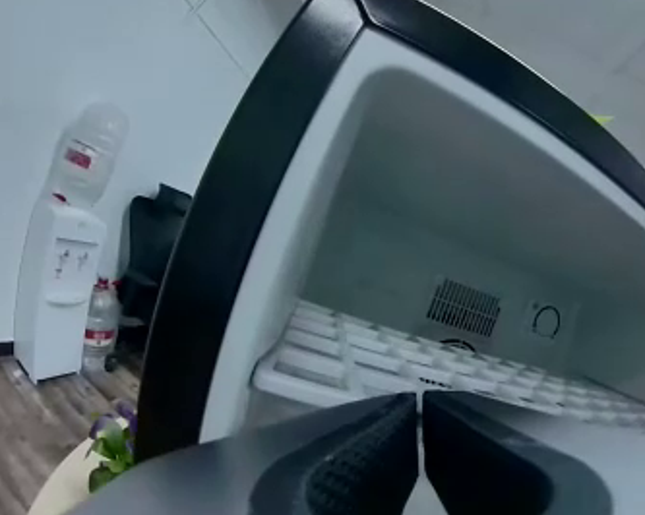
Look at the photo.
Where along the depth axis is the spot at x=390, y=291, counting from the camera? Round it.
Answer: 1 ft
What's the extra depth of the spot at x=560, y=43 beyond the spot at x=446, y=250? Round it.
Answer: 5 ft
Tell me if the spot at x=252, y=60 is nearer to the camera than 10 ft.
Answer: yep
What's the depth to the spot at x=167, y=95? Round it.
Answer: 6 ft
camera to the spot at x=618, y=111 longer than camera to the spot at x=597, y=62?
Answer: yep
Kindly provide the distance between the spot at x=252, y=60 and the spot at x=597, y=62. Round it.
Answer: 10 ft
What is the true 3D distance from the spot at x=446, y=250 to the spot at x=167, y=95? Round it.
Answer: 7 ft
